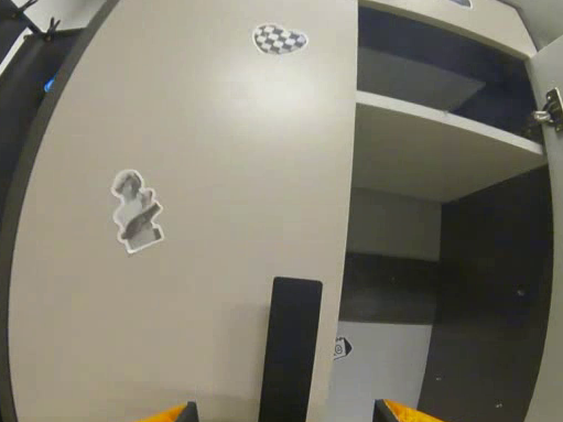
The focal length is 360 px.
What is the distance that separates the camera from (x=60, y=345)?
193 millimetres

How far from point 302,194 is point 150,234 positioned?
106 millimetres

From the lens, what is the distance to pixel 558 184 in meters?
0.281

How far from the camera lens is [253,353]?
21.0cm

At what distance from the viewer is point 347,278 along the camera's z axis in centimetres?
51.1

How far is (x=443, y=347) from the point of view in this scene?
45.9 centimetres

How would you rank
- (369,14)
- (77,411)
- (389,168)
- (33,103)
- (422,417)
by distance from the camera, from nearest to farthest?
(422,417), (77,411), (369,14), (389,168), (33,103)

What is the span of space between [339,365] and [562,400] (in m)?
0.342

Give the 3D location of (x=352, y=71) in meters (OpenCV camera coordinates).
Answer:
(0.056, -0.134, 0.270)

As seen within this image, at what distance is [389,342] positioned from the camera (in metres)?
0.499

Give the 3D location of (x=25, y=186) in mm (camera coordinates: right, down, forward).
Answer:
(-191, -28, 214)

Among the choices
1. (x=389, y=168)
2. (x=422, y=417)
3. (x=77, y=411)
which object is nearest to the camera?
(x=422, y=417)

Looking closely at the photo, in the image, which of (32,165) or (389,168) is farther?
(389,168)

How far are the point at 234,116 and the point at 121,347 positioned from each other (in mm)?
198

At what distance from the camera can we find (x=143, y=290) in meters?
0.212

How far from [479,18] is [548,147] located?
202 millimetres

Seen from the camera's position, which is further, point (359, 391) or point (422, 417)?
point (359, 391)

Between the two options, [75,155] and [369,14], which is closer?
[75,155]

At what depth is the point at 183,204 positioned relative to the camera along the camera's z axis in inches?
8.96

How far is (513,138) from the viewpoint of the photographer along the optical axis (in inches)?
11.84

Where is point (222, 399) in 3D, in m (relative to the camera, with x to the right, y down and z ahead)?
(-0.041, 0.140, 0.200)

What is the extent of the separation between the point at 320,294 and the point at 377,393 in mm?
422

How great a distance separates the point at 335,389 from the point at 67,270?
447 millimetres
